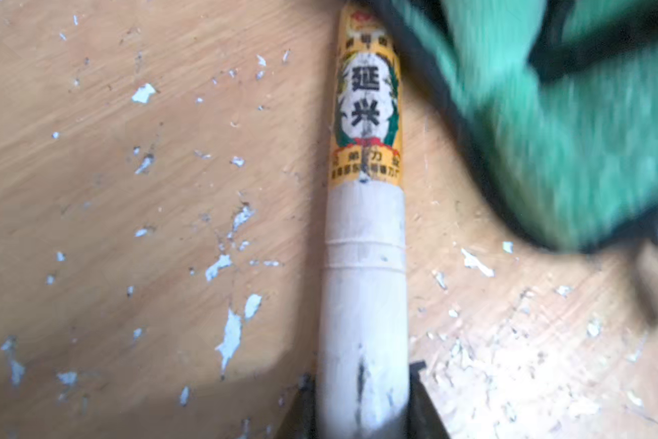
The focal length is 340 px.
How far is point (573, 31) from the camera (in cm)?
10.2
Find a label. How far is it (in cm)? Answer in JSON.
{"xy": [368, 140], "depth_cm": 10.3}
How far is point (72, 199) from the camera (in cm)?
10.6
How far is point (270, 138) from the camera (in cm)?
11.7
